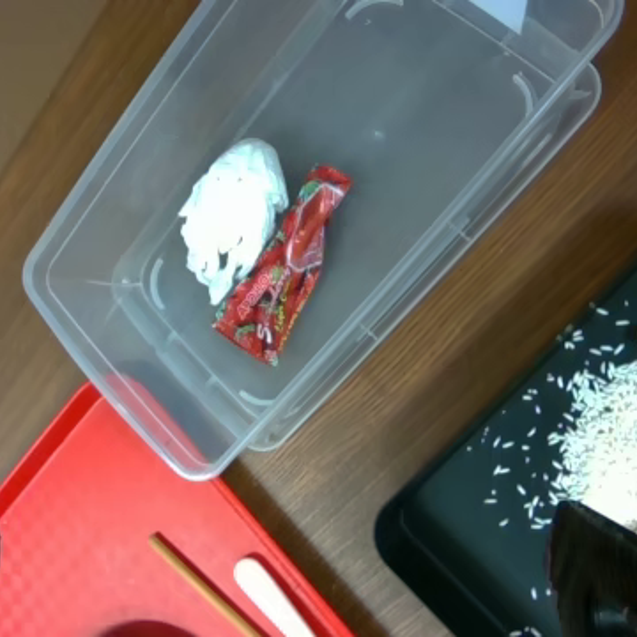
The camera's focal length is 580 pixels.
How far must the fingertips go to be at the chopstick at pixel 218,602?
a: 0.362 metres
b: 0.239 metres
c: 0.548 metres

a

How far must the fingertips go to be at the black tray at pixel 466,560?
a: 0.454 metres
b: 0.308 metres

b

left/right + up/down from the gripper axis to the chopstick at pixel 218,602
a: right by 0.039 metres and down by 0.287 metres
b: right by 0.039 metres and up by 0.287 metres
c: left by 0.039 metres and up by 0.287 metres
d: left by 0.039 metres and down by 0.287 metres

d

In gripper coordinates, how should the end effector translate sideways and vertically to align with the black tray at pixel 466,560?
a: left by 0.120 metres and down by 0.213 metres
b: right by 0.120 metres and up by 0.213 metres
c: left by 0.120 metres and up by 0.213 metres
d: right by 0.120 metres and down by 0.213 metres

d

